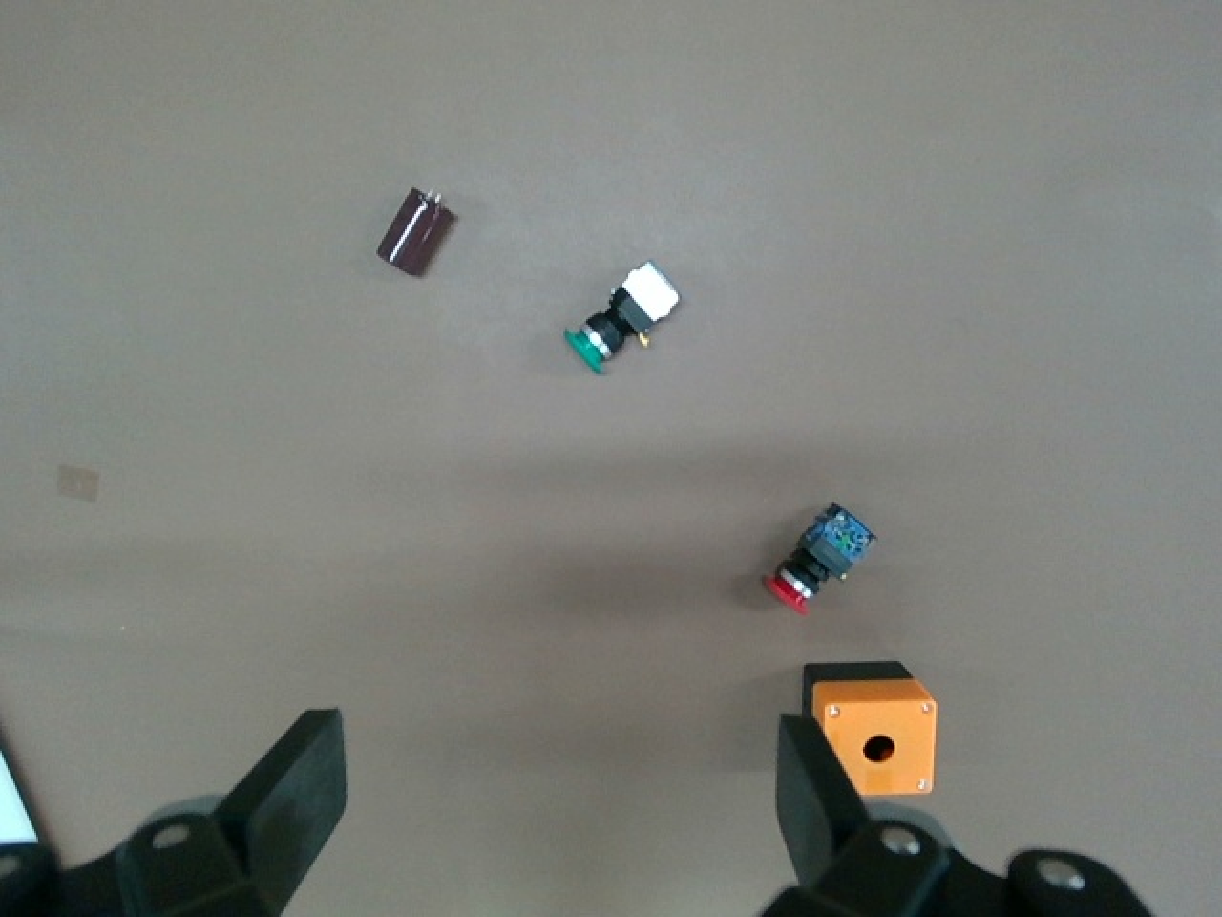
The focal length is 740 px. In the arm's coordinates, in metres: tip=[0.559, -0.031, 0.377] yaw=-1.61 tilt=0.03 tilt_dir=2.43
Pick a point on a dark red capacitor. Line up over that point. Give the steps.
Dark red capacitor: at (422, 220)
Going straight down, the gripper lands at: (606, 469)
Error right in the image ≈ -0.119 m
Error up in the image ≈ 0.173 m
Image right, in the arm's axes = (cos(yaw), sin(yaw)) = (cos(-1.61), sin(-1.61)) = (-0.039, -0.999)
Image up, in the arm's axes = (-sin(yaw), cos(yaw)) = (0.999, -0.039)
Move = error right × image right + error up × image up = -0.119 × (-0.039, -0.999) + 0.173 × (0.999, -0.039) = (0.177, 0.112) m
New position = tip + move = (0.559, -0.031) + (0.177, 0.112) = (0.736, 0.081) m
Distance to move = √(0.177² + 0.112²) = 0.209 m
Already lined up (within 0.02 m)? 0.209 ≥ 0.02, so no
